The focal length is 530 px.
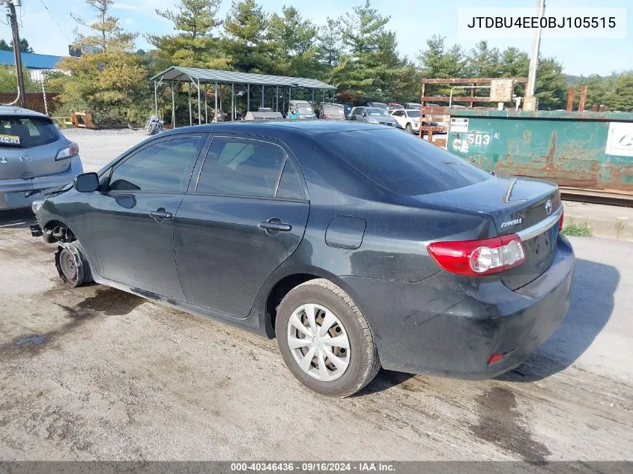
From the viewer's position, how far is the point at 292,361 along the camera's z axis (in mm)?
3211

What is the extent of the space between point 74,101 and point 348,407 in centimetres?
3572

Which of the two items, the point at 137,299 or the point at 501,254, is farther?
the point at 137,299

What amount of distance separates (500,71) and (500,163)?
54.6m

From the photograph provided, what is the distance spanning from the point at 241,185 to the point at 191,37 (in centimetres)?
3709

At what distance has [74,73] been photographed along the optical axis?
34.7 meters

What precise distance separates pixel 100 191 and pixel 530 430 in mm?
3615

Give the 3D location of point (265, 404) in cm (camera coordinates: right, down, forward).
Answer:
(-30, 98, 306)

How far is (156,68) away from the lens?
35.7m

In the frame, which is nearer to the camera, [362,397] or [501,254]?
[501,254]

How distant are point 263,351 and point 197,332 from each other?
0.62 m

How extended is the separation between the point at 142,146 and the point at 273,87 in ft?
109

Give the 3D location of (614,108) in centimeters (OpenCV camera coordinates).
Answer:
(3131, -1345, 5525)

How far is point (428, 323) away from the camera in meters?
2.67

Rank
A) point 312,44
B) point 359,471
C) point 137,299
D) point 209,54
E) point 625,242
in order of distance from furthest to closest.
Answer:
point 312,44 > point 209,54 > point 625,242 > point 137,299 > point 359,471

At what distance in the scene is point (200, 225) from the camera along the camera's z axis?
11.6ft

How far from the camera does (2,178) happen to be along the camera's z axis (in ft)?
22.6

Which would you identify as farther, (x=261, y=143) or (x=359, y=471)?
(x=261, y=143)

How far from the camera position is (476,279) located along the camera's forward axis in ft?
8.47

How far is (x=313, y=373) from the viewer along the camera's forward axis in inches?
123

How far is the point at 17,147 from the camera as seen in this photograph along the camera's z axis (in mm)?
7109

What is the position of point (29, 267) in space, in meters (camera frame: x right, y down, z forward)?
(-3.05, 0.33, 5.59)

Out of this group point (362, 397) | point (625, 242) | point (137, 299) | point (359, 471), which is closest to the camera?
point (359, 471)
